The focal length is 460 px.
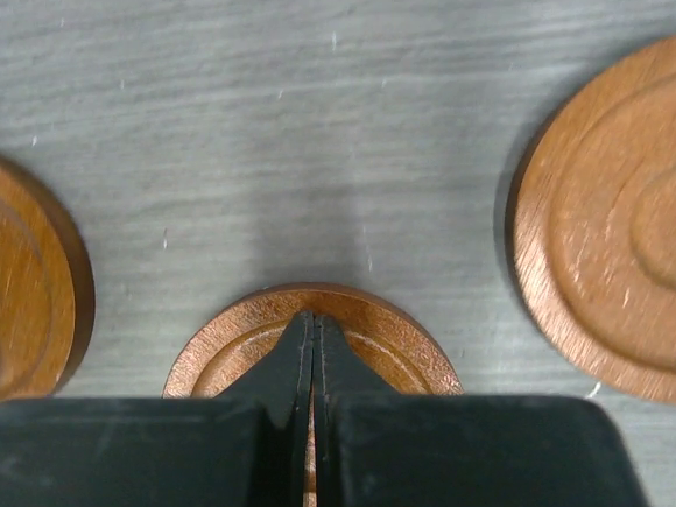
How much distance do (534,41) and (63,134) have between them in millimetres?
160

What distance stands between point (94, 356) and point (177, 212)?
0.216 ft

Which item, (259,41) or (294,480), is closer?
(294,480)

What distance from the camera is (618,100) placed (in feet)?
0.44

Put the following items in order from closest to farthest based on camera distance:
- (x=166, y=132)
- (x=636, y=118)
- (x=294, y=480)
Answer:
(x=294, y=480) → (x=636, y=118) → (x=166, y=132)

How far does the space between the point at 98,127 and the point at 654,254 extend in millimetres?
186

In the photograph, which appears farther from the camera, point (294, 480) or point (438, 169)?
point (438, 169)

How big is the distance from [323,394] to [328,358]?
0.065 ft

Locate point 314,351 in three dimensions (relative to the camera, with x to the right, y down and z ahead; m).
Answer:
(-0.006, 0.023, 0.108)

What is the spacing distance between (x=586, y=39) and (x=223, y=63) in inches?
4.46

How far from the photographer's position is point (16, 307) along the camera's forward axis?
16.1cm

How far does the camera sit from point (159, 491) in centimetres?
2.9

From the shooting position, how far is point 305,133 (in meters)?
0.15

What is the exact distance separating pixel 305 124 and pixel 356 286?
0.06m

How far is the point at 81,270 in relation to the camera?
16.0cm

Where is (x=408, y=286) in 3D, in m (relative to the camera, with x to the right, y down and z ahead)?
(0.024, 0.011, 0.156)

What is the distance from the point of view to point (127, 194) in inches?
6.30

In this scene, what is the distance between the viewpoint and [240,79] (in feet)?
0.50

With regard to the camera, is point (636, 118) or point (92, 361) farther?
point (92, 361)

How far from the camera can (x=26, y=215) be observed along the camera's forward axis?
6.04 inches

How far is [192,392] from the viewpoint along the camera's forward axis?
0.514ft

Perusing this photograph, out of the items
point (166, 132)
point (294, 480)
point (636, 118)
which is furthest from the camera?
point (166, 132)

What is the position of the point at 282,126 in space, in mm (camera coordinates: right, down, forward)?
(-18, -42, 152)
